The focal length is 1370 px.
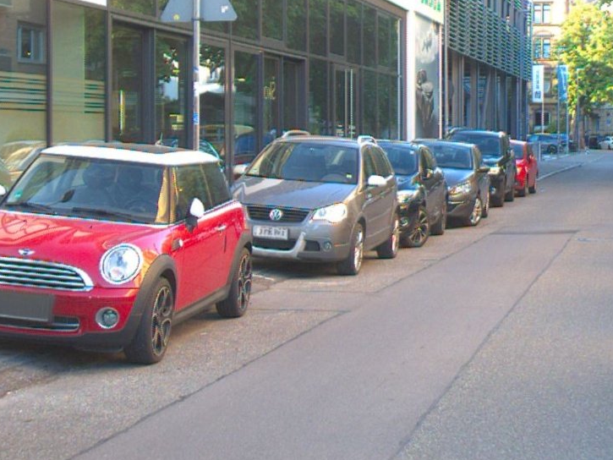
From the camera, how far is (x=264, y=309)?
41.9 ft

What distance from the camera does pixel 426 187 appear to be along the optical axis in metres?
20.6

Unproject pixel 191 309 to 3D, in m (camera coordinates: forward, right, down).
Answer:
(10.76, -0.89, 0.59)

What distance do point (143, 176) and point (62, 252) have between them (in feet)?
4.32

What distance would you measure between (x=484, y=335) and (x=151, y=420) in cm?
359

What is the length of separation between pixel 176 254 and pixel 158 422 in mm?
2425

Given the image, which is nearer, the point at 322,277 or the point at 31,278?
the point at 31,278

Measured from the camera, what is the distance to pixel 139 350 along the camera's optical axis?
9.69 metres

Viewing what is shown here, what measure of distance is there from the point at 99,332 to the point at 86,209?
1.26 m

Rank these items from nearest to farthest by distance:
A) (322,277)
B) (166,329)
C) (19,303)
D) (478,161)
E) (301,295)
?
(19,303), (166,329), (301,295), (322,277), (478,161)

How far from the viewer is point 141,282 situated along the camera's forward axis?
31.4 ft

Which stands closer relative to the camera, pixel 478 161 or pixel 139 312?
pixel 139 312

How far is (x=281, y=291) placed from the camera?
1419 cm

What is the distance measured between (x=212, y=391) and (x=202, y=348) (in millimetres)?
1748

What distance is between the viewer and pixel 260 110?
2468 centimetres

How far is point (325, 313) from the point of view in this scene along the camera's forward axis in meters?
12.4

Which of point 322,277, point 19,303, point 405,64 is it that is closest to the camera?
point 19,303

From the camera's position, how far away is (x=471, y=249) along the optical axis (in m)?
19.1

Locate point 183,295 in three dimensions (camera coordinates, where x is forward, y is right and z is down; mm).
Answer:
(10489, -927, 467)

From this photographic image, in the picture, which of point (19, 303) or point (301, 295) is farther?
point (301, 295)

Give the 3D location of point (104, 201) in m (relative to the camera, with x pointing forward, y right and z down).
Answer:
(10.63, -1.55, -0.21)

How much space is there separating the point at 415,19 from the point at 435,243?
19.0m

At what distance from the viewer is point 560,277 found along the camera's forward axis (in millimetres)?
14762
